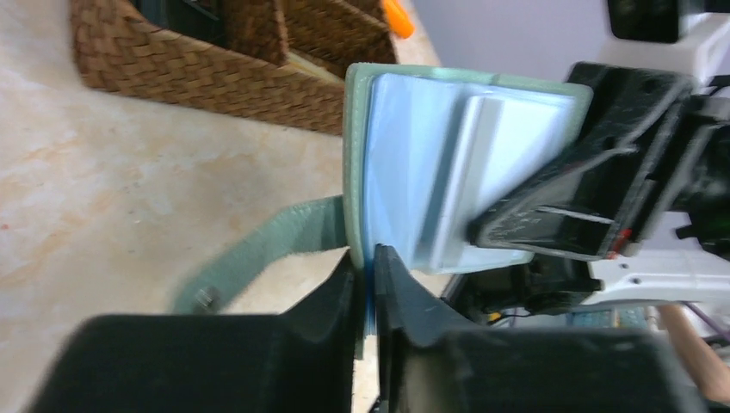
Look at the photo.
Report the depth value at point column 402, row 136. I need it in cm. 15.0
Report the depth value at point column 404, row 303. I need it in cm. 9.3
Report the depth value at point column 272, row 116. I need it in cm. 32.7
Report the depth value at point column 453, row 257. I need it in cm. 19.1
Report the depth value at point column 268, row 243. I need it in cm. 12.6
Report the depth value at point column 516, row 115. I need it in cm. 16.9
